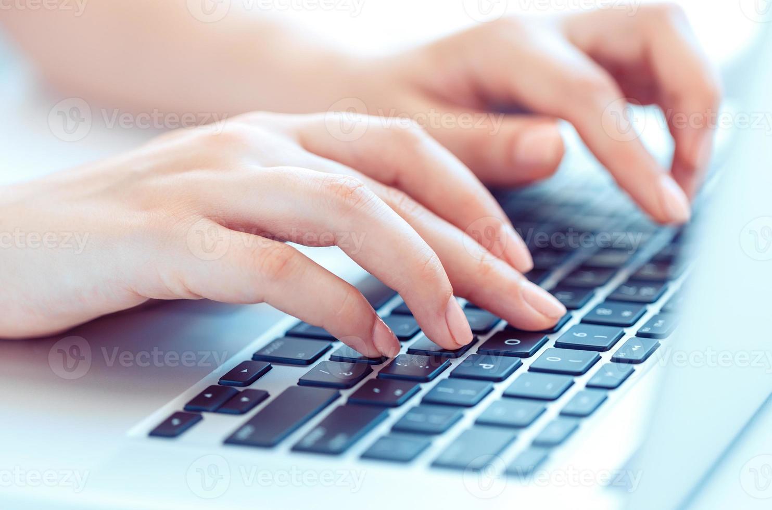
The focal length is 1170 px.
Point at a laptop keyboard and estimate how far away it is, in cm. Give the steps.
Position in the image: (482, 371)
Endpoints: (150, 433), (686, 267)
Size in the image = sqrt((686 - 150)^2 + (433 - 267)^2) = 561 px
True size: about 15.3 cm
Distance from the camera = focal length * true size / size in the image = 1170 * 15.3 / 561 = 31.9 cm
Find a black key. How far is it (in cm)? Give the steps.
Position in the image: (282, 416)
Endpoints: (228, 444), (334, 390)
Size in the image = sqrt((334 - 228)^2 + (444 - 390)^2) = 119 px
True size: about 3.0 cm
Distance from the camera = focal length * true size / size in the image = 1170 * 3.0 / 119 = 29.5 cm
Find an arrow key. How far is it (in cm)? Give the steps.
Position in the image: (243, 402)
Endpoints: (217, 412), (267, 392)
Size in the image = sqrt((267 - 217)^2 + (412 - 392)^2) = 54 px
True size: about 1.4 cm
Distance from the camera = focal length * true size / size in the image = 1170 * 1.4 / 54 = 30.3 cm
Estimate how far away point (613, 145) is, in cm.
44.1
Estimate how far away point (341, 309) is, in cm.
32.8
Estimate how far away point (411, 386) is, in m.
0.31
